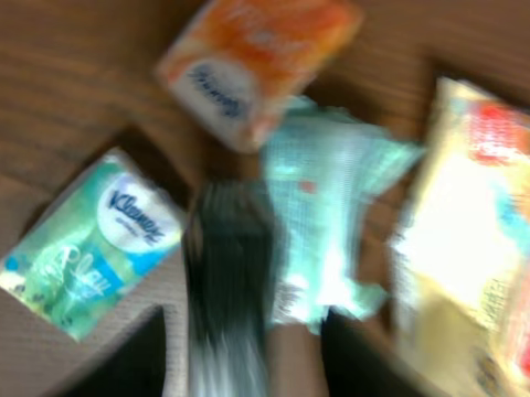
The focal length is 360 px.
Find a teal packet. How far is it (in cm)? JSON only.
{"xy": [104, 235], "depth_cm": 14.7}
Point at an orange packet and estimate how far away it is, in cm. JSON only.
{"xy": [250, 53], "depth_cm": 14.6}
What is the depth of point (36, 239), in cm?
14.5
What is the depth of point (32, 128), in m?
0.17
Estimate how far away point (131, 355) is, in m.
0.07
